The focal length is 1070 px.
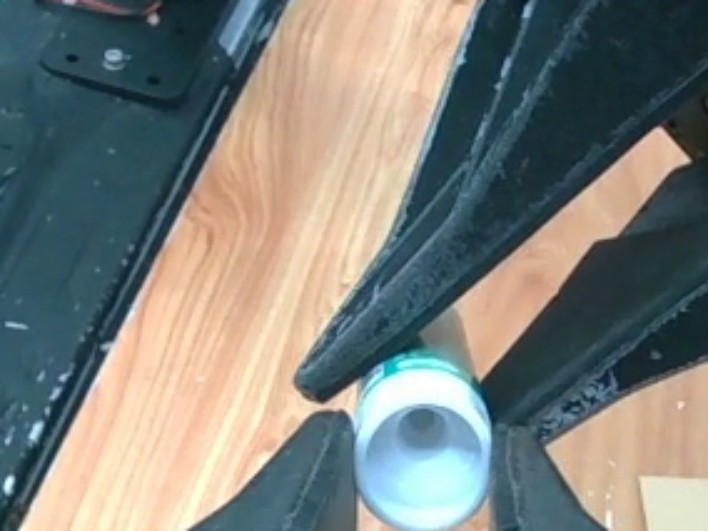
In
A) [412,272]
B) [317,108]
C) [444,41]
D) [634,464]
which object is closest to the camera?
[412,272]

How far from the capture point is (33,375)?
430 mm

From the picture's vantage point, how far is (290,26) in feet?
1.921

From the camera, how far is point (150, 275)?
468mm

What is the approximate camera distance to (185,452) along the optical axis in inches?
16.37

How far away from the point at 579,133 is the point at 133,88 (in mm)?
421

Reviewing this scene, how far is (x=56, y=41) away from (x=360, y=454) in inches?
17.67

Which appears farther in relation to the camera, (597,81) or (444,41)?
(444,41)

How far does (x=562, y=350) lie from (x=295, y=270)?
325 millimetres

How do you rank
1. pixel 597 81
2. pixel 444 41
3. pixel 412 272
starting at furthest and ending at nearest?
pixel 444 41
pixel 412 272
pixel 597 81

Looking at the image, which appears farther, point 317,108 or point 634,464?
point 317,108

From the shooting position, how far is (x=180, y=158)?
51.3 cm

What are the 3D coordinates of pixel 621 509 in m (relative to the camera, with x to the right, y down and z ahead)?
(0.109, 0.099, 0.418)

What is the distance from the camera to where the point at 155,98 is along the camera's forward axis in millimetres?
527

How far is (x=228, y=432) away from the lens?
423 mm

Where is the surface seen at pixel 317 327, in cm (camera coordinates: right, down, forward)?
(-1.4, 2.7, 46.1)

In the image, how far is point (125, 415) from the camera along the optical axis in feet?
1.390

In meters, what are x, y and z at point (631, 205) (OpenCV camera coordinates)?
(0.145, -0.031, 0.547)

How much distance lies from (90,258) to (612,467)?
0.237 meters

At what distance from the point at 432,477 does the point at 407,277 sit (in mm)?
28

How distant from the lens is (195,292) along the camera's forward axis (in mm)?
466

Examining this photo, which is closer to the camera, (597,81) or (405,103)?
(597,81)
